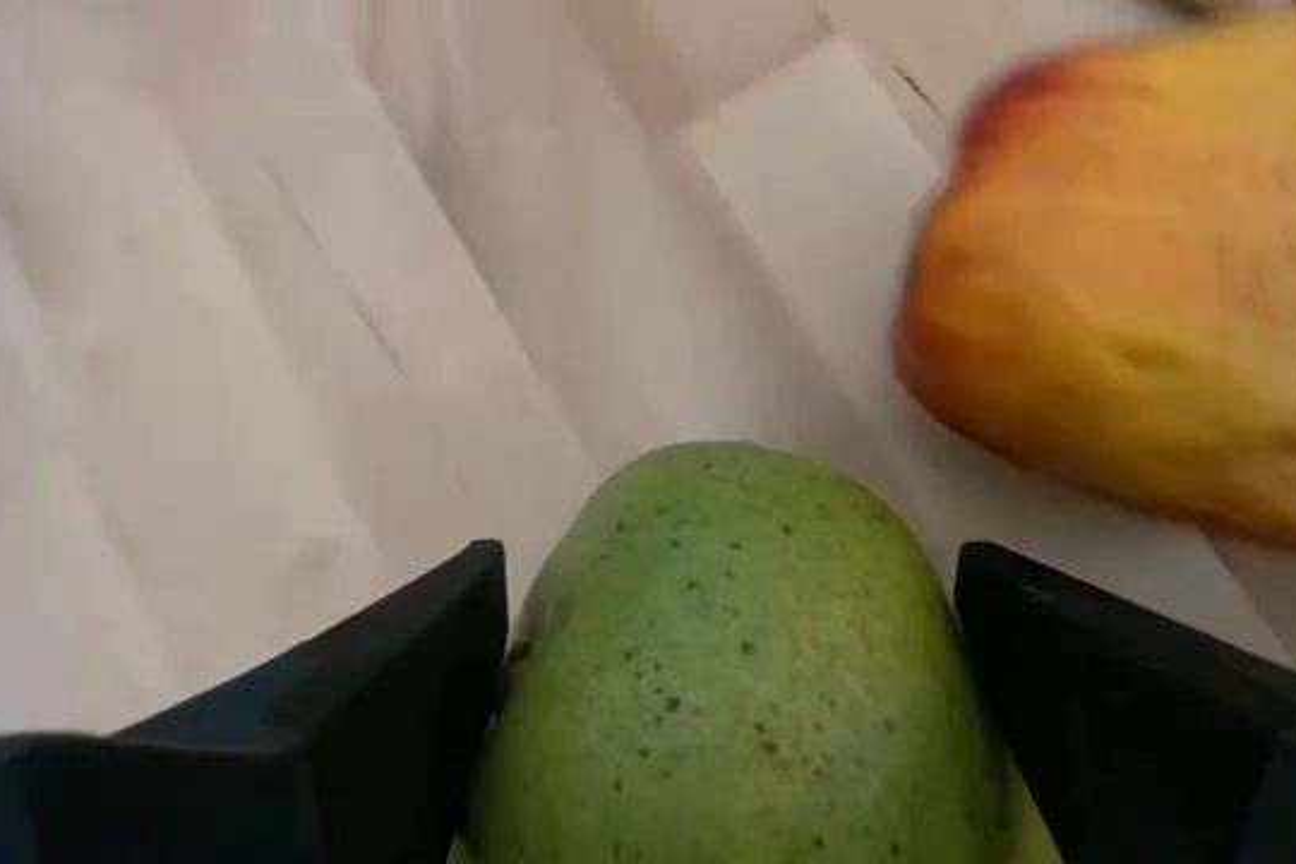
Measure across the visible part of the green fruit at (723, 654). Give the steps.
True span ≈ 5.2 cm
Edges: (514, 654), (961, 654)
Apparent span = 961 − 514 = 447 px
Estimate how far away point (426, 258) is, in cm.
16.7
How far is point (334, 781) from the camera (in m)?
0.059
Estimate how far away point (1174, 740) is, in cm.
6.9
